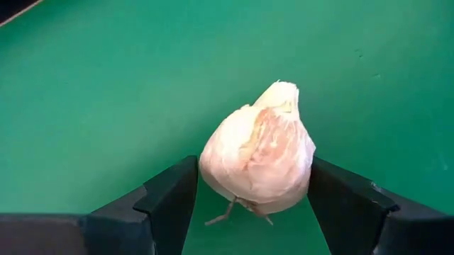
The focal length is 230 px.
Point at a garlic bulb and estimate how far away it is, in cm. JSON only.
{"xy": [257, 153], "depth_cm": 8.5}
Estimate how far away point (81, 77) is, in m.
0.116
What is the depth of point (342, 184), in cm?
7.5
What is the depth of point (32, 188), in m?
0.111
